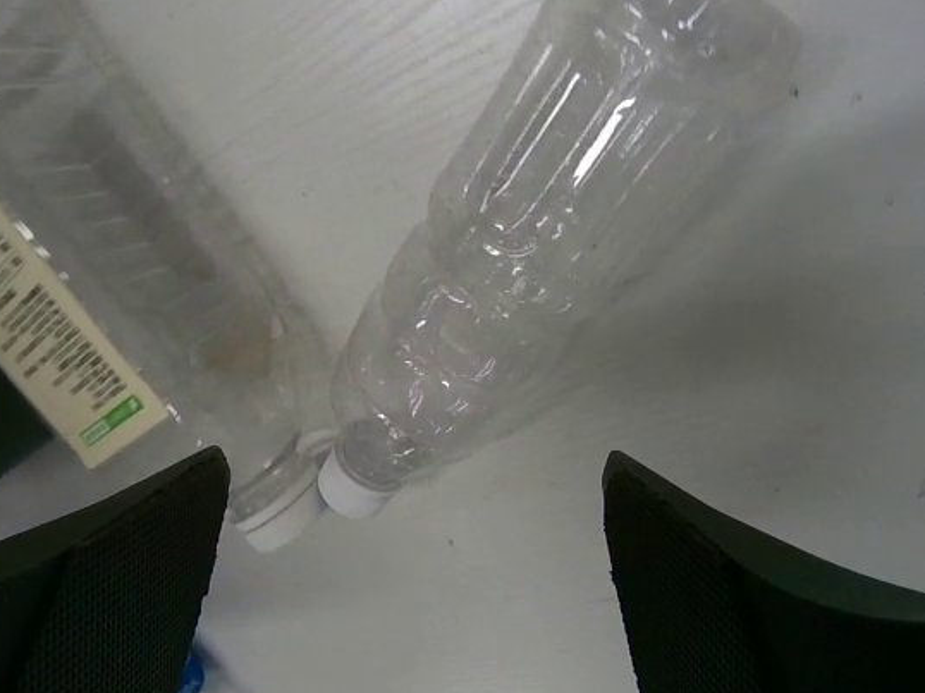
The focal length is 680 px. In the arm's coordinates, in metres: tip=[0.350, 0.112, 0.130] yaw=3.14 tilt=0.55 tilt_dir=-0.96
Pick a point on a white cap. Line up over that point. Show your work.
White cap: pixel (348, 497)
Going straight down, the gripper lands at: (525, 316)
Error right in the image ≈ -0.058 m
Error up in the image ≈ -0.069 m
Image right, in the arm's axes = (cos(yaw), sin(yaw)) = (cos(3.14), sin(3.14)) = (-1.000, 0.002)
Image up, in the arm's axes = (-sin(yaw), cos(yaw)) = (-0.002, -1.000)
Move = error right × image right + error up × image up = -0.058 × (-1.000, 0.002) + (-0.069) × (-0.002, -1.000) = (0.058, 0.069) m
New position = tip + move = (0.350, 0.112) + (0.058, 0.069) = (0.408, 0.181) m
Distance to move = √(0.058² + 0.069²) = 0.090 m
Already lined up (within 0.02 m)? 0.090 ≥ 0.02, so no
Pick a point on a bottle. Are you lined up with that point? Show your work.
Bottle: pixel (4, 59)
Going straight down, the gripper lands at: (525, 316)
Error right in the image ≈ -0.178 m
Error up in the image ≈ 0.083 m
Image right, in the arm's axes = (cos(yaw), sin(yaw)) = (cos(3.14), sin(3.14)) = (-1.000, 0.002)
Image up, in the arm's axes = (-sin(yaw), cos(yaw)) = (-0.002, -1.000)
Move = error right × image right + error up × image up = -0.178 × (-1.000, 0.002) + 0.083 × (-0.002, -1.000) = (0.178, -0.083) m
New position = tip + move = (0.350, 0.112) + (0.178, -0.083) = (0.528, 0.029) m
Distance to move = √(0.178² + (-0.083)²) = 0.196 m
Lined up (within 0.02 m)? 0.196 ≥ 0.02, so no
